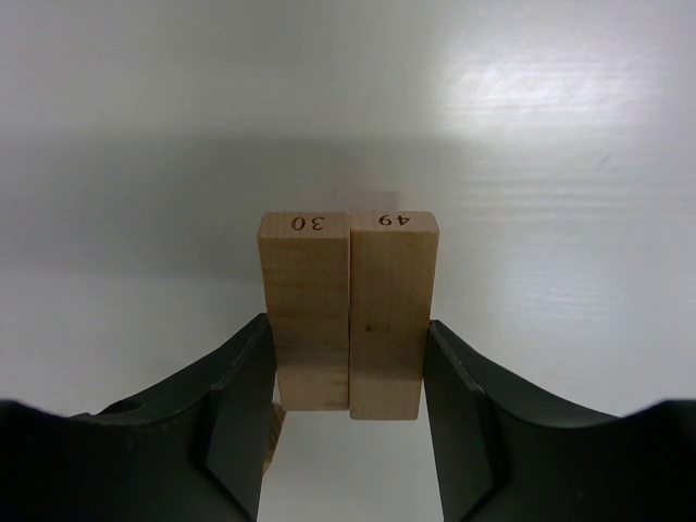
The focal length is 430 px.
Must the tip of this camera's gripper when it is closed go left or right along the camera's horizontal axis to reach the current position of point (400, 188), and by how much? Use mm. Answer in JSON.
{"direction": "right", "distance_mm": 18}

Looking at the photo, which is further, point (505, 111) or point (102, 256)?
point (102, 256)

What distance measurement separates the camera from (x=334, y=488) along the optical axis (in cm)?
21.0

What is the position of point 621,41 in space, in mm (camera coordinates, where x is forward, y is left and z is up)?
(125, -79, 66)

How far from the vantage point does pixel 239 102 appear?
14.0 centimetres

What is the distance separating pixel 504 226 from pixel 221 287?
0.11 meters

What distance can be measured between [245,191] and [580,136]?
113mm

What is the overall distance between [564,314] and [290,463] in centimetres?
14.1

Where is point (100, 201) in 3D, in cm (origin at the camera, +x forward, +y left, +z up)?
(15.7, 9.5, 2.4)

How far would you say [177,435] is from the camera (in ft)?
0.21

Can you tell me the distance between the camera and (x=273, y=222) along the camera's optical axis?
0.398ft

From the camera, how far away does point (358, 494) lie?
0.689 feet

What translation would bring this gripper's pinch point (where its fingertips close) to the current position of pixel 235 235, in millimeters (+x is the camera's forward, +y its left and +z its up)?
(10, 42, 33)

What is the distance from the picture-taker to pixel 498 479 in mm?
69

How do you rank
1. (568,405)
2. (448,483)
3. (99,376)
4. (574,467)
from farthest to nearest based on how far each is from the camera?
1. (99,376)
2. (448,483)
3. (568,405)
4. (574,467)

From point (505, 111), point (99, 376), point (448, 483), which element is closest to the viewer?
point (448, 483)

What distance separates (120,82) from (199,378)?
0.354 feet

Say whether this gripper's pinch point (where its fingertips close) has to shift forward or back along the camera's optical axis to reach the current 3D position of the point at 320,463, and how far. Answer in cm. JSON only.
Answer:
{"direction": "forward", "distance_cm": 5.4}

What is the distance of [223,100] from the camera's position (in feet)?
0.46

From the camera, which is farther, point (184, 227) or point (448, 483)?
point (184, 227)

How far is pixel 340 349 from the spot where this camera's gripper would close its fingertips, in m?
0.01

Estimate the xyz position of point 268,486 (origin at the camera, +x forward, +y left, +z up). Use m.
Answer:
(0.212, 0.044, -0.110)

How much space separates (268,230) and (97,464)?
0.08 meters

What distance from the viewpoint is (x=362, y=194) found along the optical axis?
14.9cm

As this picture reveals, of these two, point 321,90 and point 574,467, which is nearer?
point 574,467

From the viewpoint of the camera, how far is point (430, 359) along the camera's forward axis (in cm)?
13.0

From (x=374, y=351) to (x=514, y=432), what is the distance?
74mm
